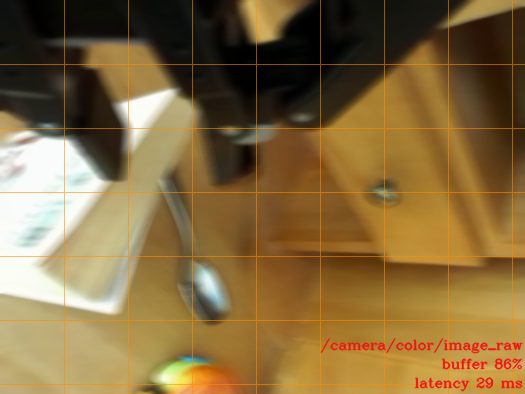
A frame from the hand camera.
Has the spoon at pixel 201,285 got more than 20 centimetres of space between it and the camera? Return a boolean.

true

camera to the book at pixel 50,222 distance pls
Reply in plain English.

Approximately 19.6 centimetres.

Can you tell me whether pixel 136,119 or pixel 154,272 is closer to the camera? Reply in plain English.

Pixel 136,119 is closer to the camera.

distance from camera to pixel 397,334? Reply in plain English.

That's 49.8 centimetres.

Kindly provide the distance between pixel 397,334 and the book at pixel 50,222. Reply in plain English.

Somewhere around 40.0 centimetres.

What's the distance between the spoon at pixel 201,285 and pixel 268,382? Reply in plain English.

Looks like 17.0 centimetres.

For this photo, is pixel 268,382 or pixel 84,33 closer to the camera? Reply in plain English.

The nearer one is pixel 84,33.

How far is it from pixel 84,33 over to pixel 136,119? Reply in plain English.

Estimated: 13.2 centimetres.

